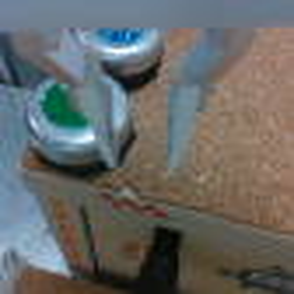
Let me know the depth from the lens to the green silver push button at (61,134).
It's 9.0 inches away.
